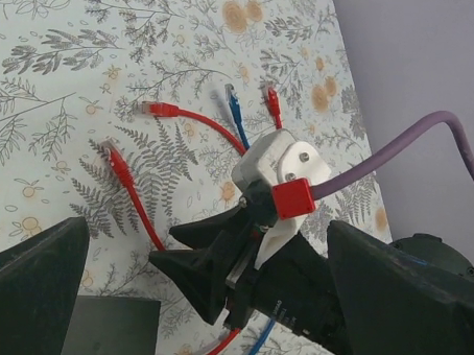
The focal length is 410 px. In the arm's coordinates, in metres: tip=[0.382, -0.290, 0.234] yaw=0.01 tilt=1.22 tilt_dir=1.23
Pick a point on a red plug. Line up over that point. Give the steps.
Red plug: pixel (163, 110)
Where the gripper would land: (14, 245)
Error right in the picture: about 0.118 m
Error up in the picture: about 0.131 m
Picture right, in the arm's axes = (cos(yaw), sin(yaw)) = (cos(0.01), sin(0.01)) = (1.000, 0.010)
Picture up, in the arm's axes = (-sin(yaw), cos(yaw)) = (-0.010, 1.000)
Move = error right * picture right + error up * picture up = 0.118 * (1.000, 0.010) + 0.131 * (-0.010, 1.000) = (0.117, 0.132) m
Target = tip + move = (0.382, -0.290) + (0.117, 0.132) = (0.499, -0.158) m
Distance to move = sqrt(0.117^2 + 0.132^2) = 0.176 m
Lined up already (within 0.02 m)? 0.176 >= 0.02, so no
